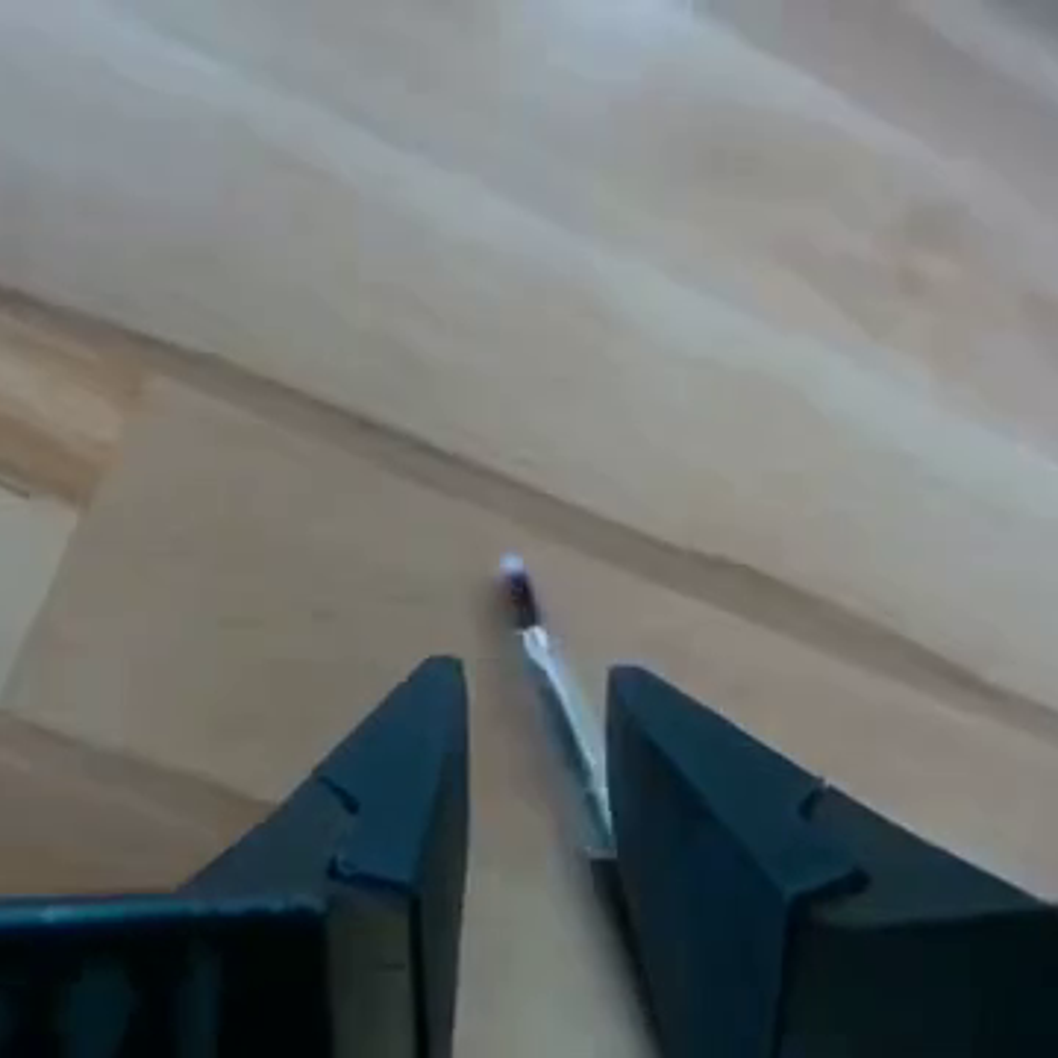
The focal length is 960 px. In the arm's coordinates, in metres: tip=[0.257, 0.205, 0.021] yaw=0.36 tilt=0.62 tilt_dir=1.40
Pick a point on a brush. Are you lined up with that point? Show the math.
Brush: at (548, 683)
Where the gripper would land, going straight down: (514, 703)
Offset right in the image: about 0.004 m
Offset up in the image: about 0.003 m
Image right, in the arm's axes = (cos(yaw), sin(yaw)) = (cos(0.36), sin(0.36)) = (0.936, 0.352)
Image up, in the arm's axes = (-sin(yaw), cos(yaw)) = (-0.352, 0.936)
Move = offset right * image right + offset up * image up = 0.004 * (0.936, 0.352) + 0.003 * (-0.352, 0.936) = (0.003, 0.004) m
Goal = tip + move = (0.257, 0.205) + (0.003, 0.004) = (0.260, 0.209) m
Length of the move = sqrt(0.003^2 + 0.004^2) = 0.005 m
Lined up (within 0.02 m)? 0.005 < 0.02, so yes
